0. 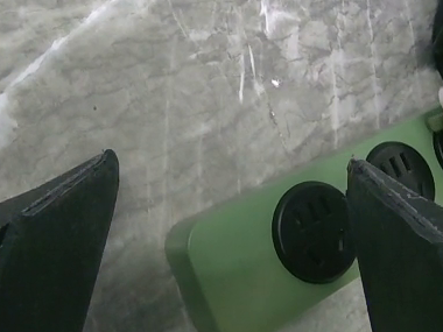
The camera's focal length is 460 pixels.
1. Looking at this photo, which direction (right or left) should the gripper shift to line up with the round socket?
right
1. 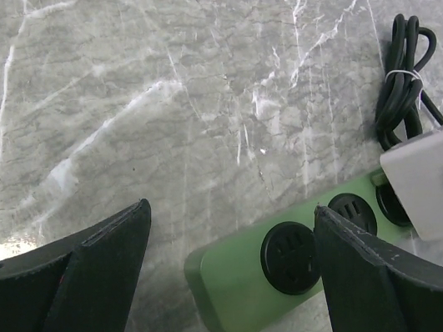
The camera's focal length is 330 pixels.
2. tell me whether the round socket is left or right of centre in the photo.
right
